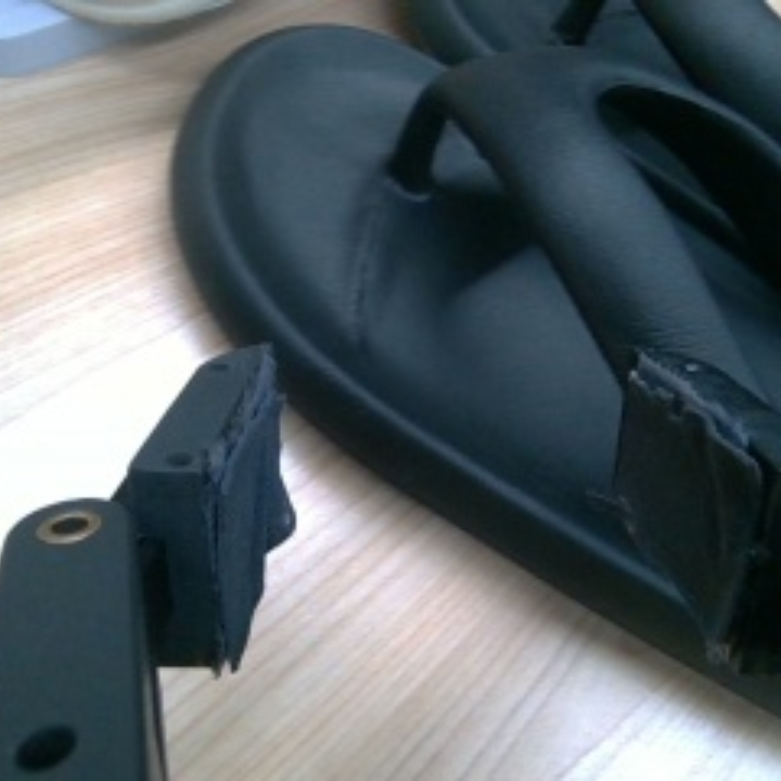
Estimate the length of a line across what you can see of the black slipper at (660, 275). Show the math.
Physical span ≈ 12.4 cm
Edges: (507, 556), (745, 122)
Apparent span = sqrt((745 - 507)^2 + (556 - 122)^2) = 495 px
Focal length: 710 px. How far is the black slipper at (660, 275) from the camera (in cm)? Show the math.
Distance = focal length * physical span / apparent span = 710 * 12.4 / 495 = 17.8 cm
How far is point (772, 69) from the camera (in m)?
0.181
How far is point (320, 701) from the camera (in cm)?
14.6
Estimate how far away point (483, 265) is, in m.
0.181
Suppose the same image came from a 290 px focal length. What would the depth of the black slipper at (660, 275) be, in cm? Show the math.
Distance = focal length * physical span / apparent span = 290 * 12.4 / 495 = 7.3 cm
